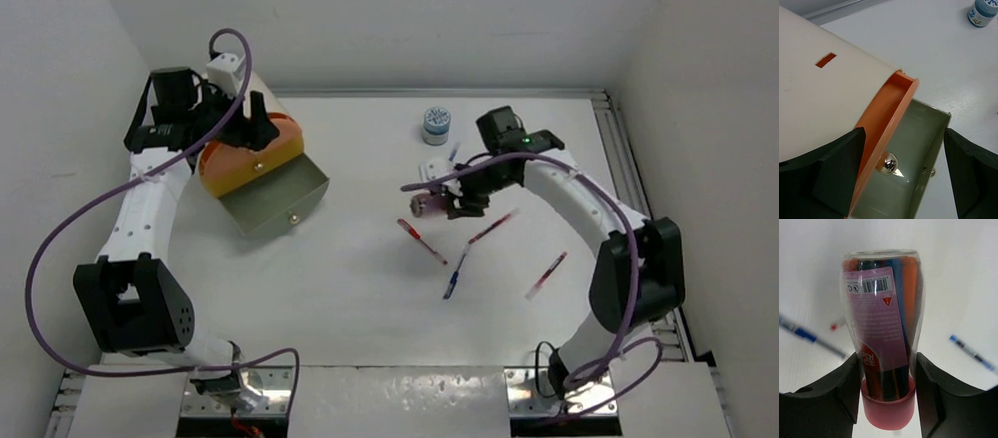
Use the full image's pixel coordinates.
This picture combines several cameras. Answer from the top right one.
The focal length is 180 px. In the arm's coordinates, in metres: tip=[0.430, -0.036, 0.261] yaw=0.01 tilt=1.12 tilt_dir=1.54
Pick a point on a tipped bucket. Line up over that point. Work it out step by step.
Tipped bucket: pixel (818, 91)
Going straight down, the gripper lands at: (897, 146)
Error right in the image ≈ -0.070 m
Error up in the image ≈ 0.032 m
Image right, in the arm's axes = (cos(yaw), sin(yaw)) = (cos(0.01), sin(0.01)) = (1.000, 0.010)
Image up, in the arm's axes = (-sin(yaw), cos(yaw)) = (-0.010, 1.000)
Move = error right × image right + error up × image up = -0.070 × (1.000, 0.010) + 0.032 × (-0.010, 1.000) = (-0.070, 0.031) m
Target = tip + move = (0.430, -0.036) + (-0.070, 0.031) = (0.360, -0.005) m
Distance to move = √((-0.070)² + 0.031²) = 0.077 m
Already lined up (within 0.02 m)? 0.077 ≥ 0.02, so no
